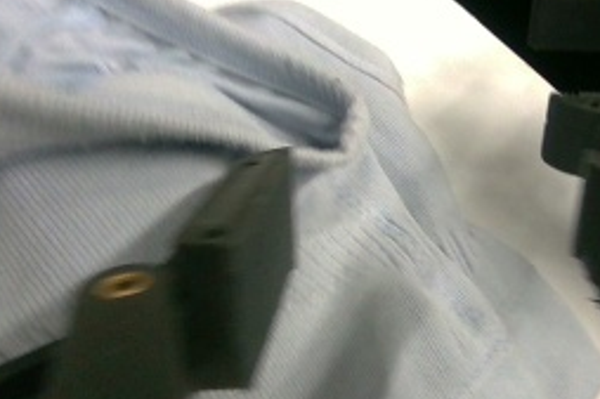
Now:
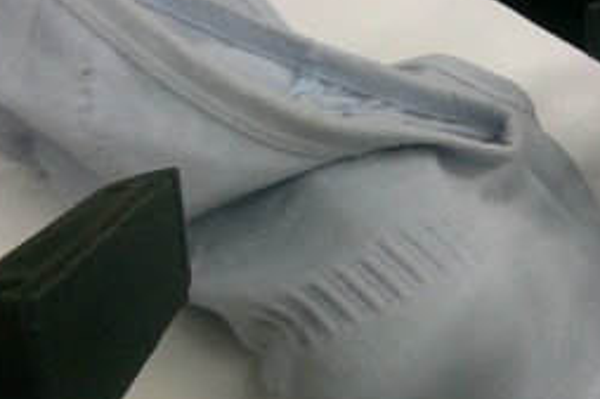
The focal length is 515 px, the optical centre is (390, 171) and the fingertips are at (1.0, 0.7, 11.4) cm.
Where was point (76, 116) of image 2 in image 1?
out of view
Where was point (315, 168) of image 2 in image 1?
[11, 162]
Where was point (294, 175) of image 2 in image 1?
out of view
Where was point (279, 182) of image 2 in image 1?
out of view
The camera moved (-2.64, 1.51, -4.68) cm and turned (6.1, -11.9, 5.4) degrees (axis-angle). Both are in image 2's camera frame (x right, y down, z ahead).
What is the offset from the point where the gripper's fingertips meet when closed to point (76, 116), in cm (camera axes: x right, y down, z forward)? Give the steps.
Match in image 1: out of view, so can't triangulate
Depth ≈ 14.2 cm
Right of the camera = (x - centre x) * depth / focal length = (76 - 390) * 14.2 / 515 = -8.7 cm
Down from the camera = (y - centre y) * depth / focal length = (116 - 171) * 14.2 / 515 = -1.5 cm
Offset = (right, down, depth) - fingertips = (-8.7, -1.5, 14.2) - (1.0, 0.7, 11.4) = (-9.7, -2.2, 2.8) cm
If I closed now, would that point be between the fingertips? no
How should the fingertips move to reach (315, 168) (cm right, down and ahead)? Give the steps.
Match in image 1: (11, 162)
Lens distortion: small
Corrected for the turn = (11, 162) rotated by (-6.1, 11.9, -5.4) degrees = (157, 242)
Parallax in x = 157 - 315 = -158 px
Pixels from centre = 157 - 390 = -233 px
Depth = (focal length * move right - pixels from centre * move ahead) / parallax = (515 * (-2.64) - (-233) * (-4.68)) / (-158) = (-1359.6 - 1090.44) / (-158) = -2450.04 / (-158) = 15.5 cm
Right of the camera = (x - centre x) * depth / focal length = (315 - 390) * 15.5 / 515 = -2.3 cm
Down from the camera = (y - centre y) * depth / focal length = (168 - 171) * 15.5 / 515 = -0.1 cm
Offset = (right, down, depth) - fingertips = (-2.3, -0.1, 15.5) - (1.0, 0.7, 11.4) = (-3.3, -0.8, 4.1) cm
If I closed now, would that point be between the fingertips? no
